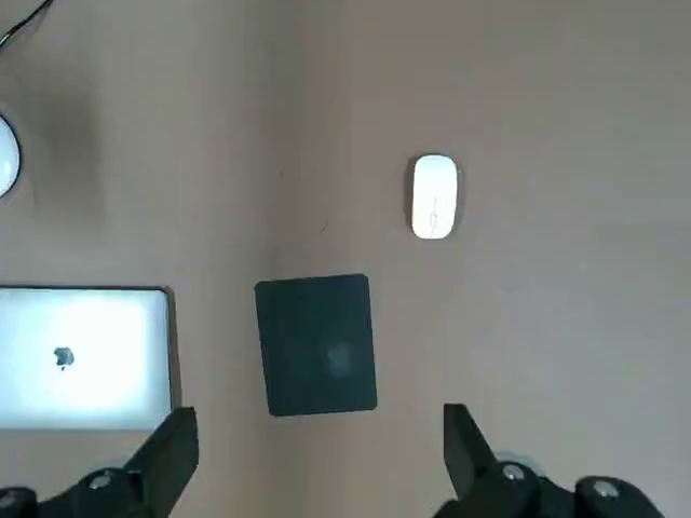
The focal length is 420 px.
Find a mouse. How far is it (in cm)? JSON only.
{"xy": [434, 196], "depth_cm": 57.4}
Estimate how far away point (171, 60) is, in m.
0.56
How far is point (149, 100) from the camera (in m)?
0.57
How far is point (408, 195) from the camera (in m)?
0.58
